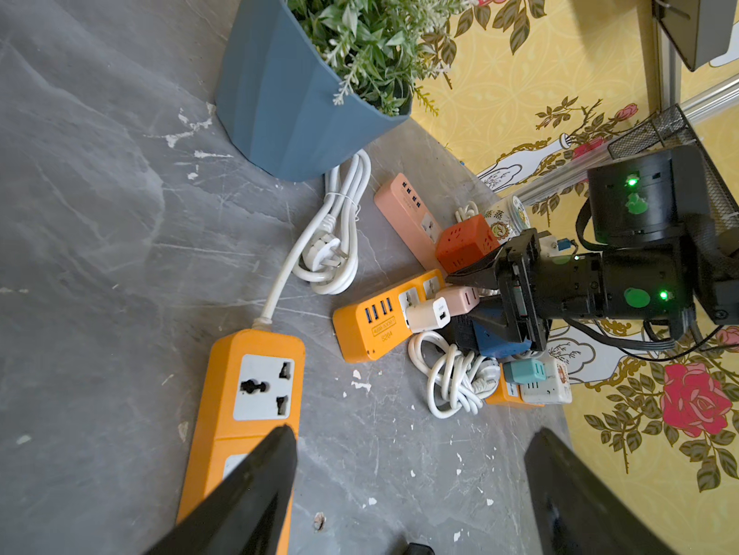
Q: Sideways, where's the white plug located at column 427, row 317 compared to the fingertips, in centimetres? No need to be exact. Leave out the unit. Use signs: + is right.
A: 2
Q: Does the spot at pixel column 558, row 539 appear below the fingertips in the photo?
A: yes
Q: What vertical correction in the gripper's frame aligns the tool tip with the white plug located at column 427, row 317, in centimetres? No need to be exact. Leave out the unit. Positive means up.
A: -9
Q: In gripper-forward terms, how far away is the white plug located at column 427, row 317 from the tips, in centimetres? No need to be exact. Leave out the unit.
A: 19
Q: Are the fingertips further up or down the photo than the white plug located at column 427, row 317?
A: down
